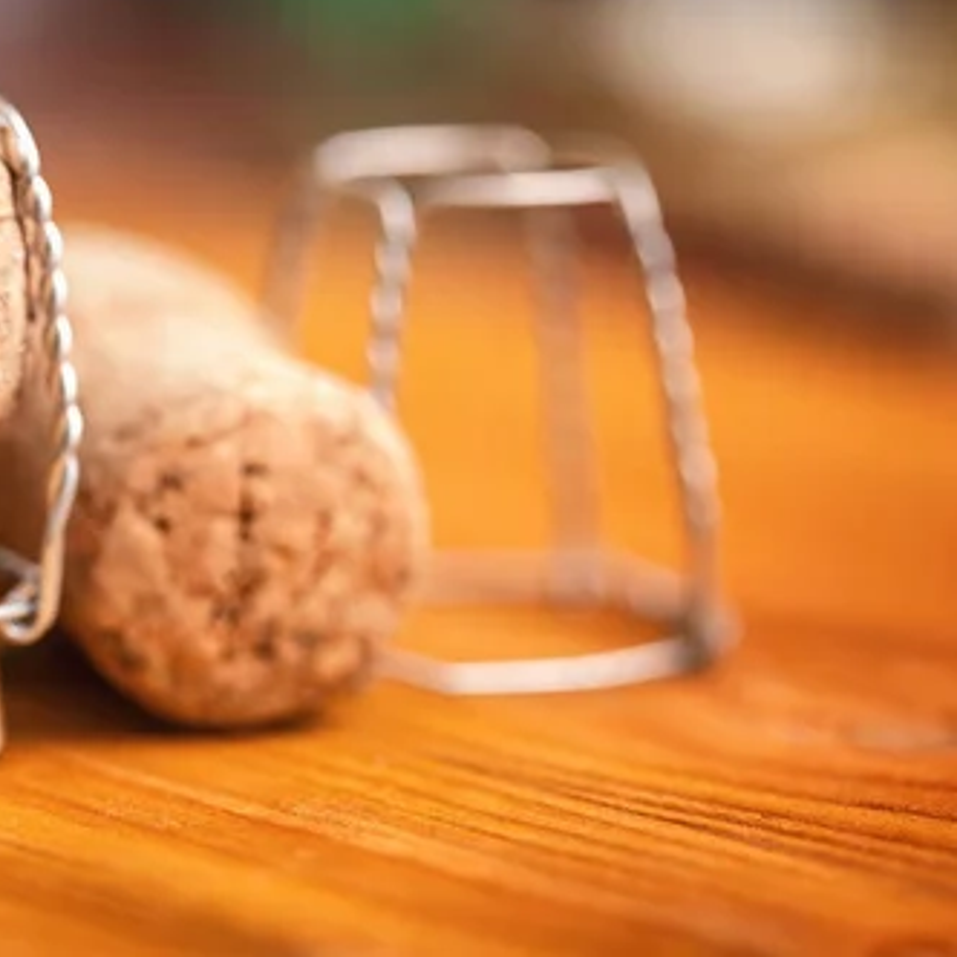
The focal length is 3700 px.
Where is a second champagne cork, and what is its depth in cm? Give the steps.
Position in the image: (217, 500)
Opposite edges: (90, 229), (315, 707)
Apparent size = sqrt((315 - 90)^2 + (707 - 229)^2) = 528 px
Actual size ≈ 4.1 cm
Distance from the camera = focal length * actual size / apparent size = 3700 * 4.1 / 528 = 28.7 cm
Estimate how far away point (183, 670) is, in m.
0.282
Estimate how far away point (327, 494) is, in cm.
28.4
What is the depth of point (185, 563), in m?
0.281
